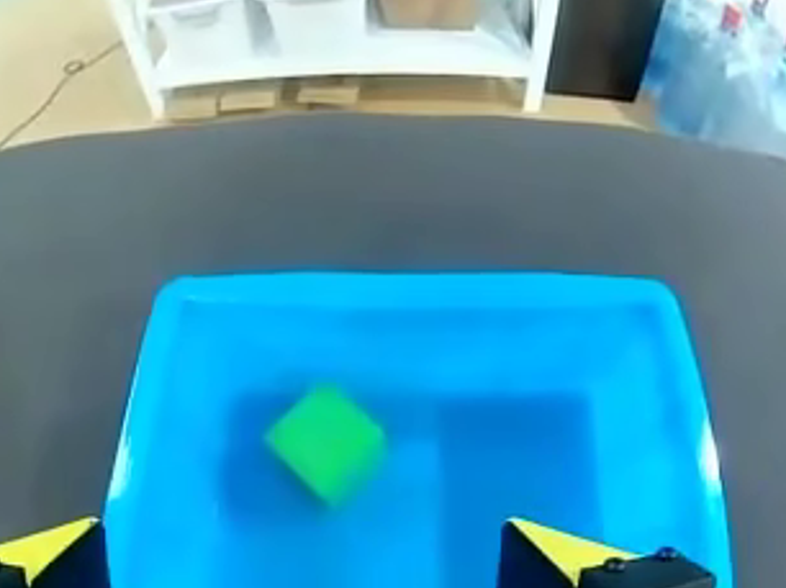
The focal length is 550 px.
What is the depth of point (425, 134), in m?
0.297
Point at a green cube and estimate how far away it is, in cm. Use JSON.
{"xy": [332, 445], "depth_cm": 18.1}
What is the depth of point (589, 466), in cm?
19.0
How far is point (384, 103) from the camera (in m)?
1.384
